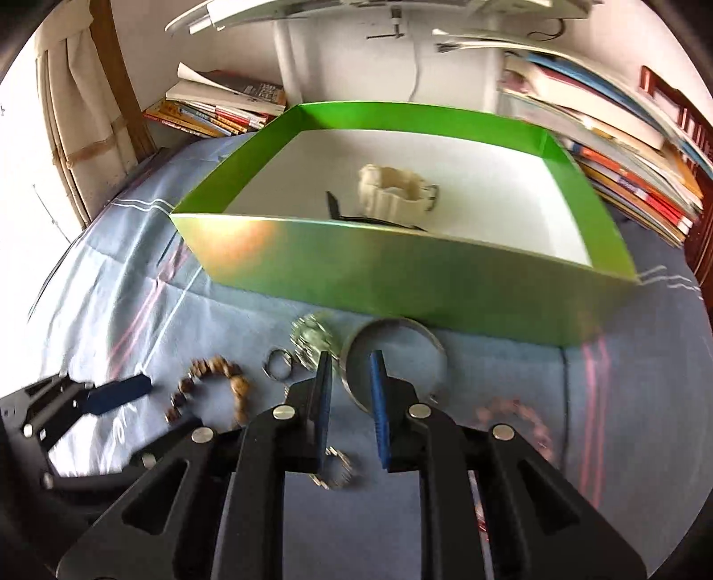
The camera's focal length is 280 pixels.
Q: what is distance of pixel (204,153) to the camera
Round it.
A: The depth is 38 centimeters.
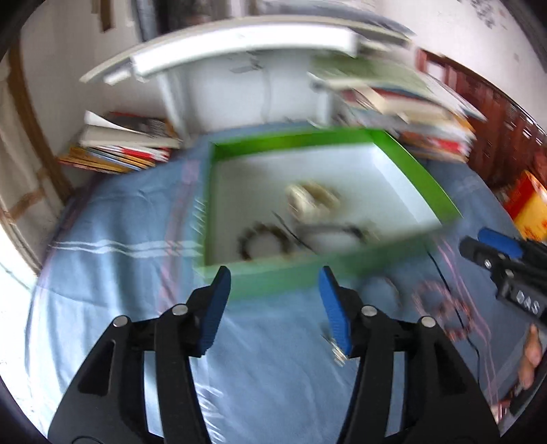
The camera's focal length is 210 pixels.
Q: what is distance of pixel (329,69) to the camera
Round it.
A: The depth is 26 centimeters.
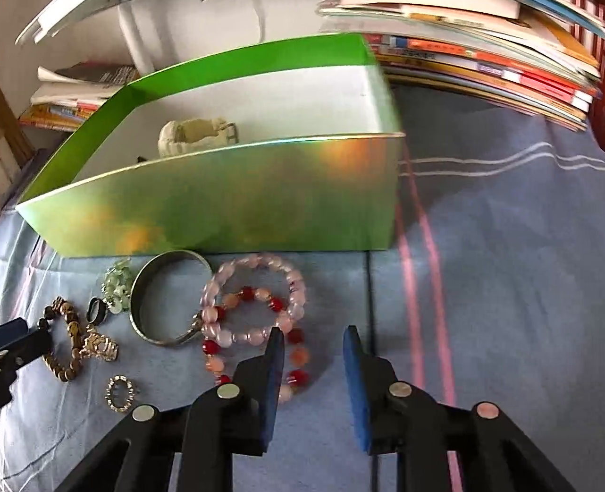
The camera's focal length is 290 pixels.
Q: what is distance of pixel (192,170) to the camera
Round it.
A: The depth is 12 centimeters.
